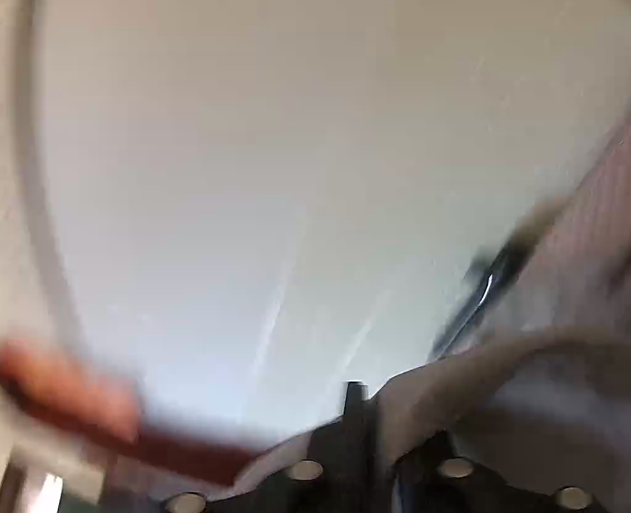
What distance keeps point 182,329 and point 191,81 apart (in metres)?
0.503

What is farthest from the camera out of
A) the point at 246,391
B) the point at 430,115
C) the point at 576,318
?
the point at 246,391

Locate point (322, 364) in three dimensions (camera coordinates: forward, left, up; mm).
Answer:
(793, -11, -227)

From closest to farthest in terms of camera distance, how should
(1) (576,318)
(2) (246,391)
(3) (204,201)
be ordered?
(1) (576,318) < (3) (204,201) < (2) (246,391)

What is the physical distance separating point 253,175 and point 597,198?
457mm

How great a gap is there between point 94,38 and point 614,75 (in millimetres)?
701

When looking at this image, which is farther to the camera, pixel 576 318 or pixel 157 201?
pixel 157 201

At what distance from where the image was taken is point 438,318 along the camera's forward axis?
2.229 feet

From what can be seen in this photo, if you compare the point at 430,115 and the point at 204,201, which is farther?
the point at 204,201

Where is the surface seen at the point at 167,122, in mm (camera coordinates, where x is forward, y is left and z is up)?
(489, 211, 188)

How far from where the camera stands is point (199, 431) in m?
1.066

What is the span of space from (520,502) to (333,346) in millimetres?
707

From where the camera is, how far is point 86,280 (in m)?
0.701

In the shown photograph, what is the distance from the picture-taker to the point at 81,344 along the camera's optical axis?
0.851m

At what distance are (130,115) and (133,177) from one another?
4.07 inches

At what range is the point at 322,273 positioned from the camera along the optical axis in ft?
2.101

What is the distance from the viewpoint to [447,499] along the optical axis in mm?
65

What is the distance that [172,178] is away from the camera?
54.7cm

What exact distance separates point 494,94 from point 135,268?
2.136 ft

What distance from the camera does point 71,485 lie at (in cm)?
180.4

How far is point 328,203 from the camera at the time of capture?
556 millimetres

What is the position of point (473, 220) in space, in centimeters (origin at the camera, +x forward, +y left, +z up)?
(54.4, -23.5, 5.8)

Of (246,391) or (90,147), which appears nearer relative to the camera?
(90,147)
